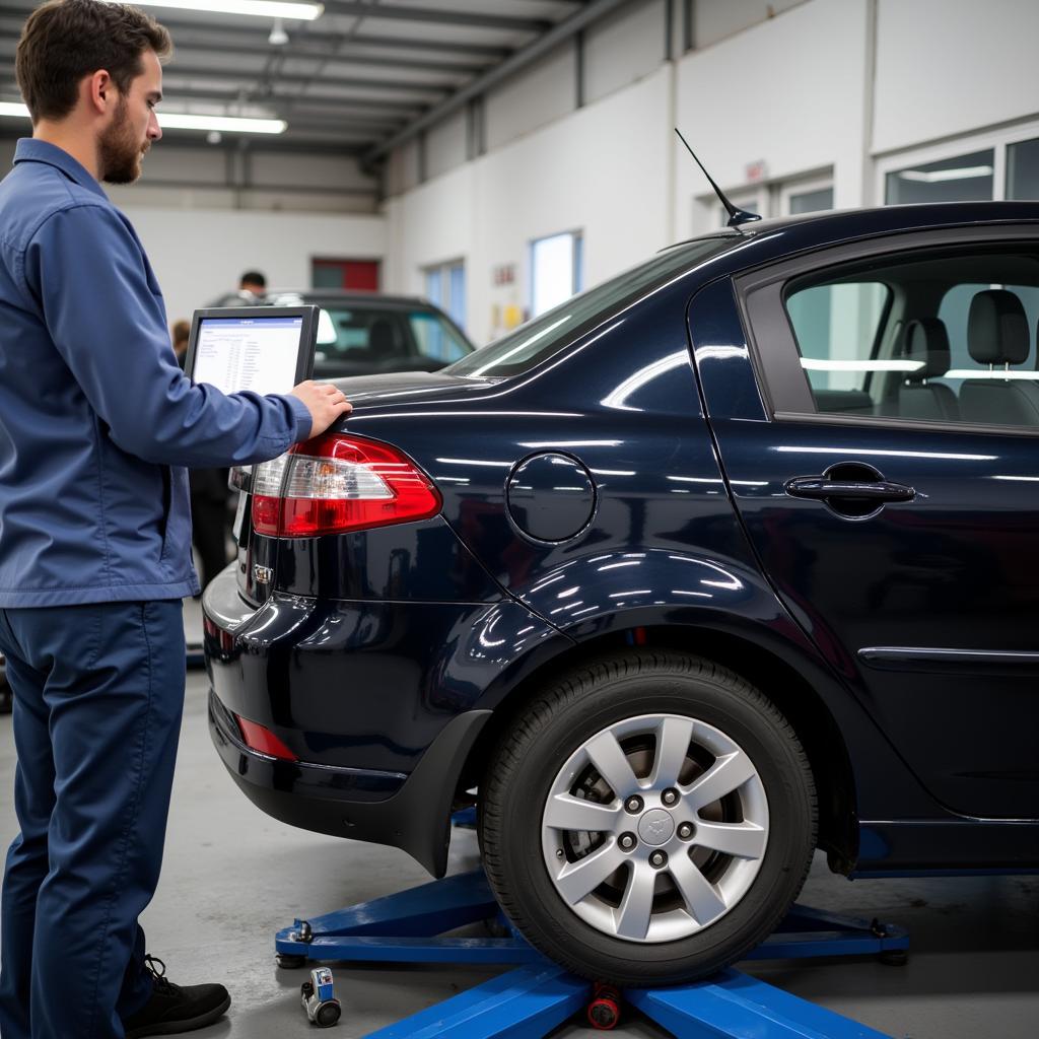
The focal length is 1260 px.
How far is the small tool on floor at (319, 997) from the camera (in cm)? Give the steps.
Opposite edges: (312, 968), (328, 1028)
True size ≈ 11.1 cm
Size in the image = √((328 − 312)² + (1028 − 968)²) = 62 px
Distance = focal length × true size / size in the image = 1260 × 11.1 / 62 = 225.6 cm
